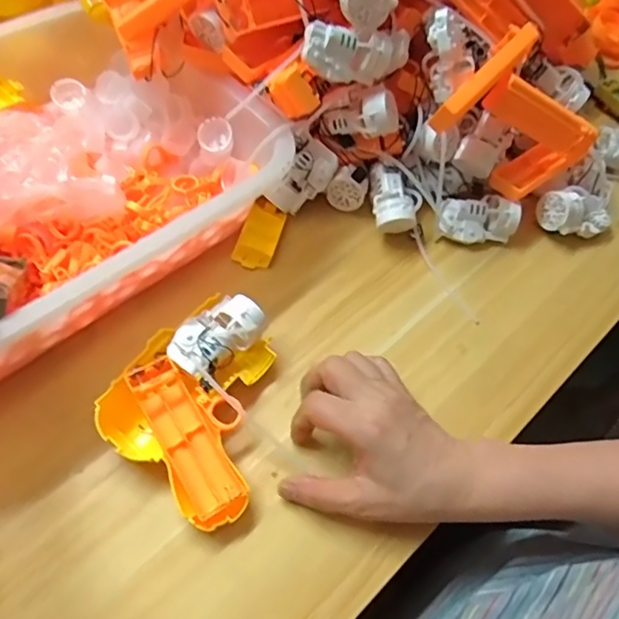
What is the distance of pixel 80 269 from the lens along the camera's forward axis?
0.41 metres

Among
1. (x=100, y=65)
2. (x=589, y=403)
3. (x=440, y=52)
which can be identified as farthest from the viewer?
(x=589, y=403)

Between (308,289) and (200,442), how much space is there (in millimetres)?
164

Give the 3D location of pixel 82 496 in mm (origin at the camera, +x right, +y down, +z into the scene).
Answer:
(-154, 126, 360)

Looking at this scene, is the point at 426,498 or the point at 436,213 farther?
the point at 436,213

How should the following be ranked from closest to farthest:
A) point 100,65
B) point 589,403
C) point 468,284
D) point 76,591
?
point 76,591
point 468,284
point 100,65
point 589,403

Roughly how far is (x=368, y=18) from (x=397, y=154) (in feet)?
0.37

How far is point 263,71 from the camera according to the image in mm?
439

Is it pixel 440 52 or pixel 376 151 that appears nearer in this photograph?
pixel 440 52

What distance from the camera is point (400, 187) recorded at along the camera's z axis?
467mm

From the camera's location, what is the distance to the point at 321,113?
462 millimetres

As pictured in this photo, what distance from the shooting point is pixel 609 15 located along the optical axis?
0.67 meters

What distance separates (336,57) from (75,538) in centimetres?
39.3

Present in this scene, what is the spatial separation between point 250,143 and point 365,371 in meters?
0.23

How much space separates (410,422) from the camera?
344 millimetres

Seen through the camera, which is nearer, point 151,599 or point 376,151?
point 151,599

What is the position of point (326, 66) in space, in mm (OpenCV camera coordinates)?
(13, -188, 413)

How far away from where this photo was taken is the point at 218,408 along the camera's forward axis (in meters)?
0.37

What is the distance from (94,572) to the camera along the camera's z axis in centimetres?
33.2

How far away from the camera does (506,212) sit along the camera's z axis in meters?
0.47

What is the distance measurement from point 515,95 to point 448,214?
108mm

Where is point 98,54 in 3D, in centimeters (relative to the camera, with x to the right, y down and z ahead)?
(-21.6, -26.1, 54.5)

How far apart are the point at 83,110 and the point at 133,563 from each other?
0.39m
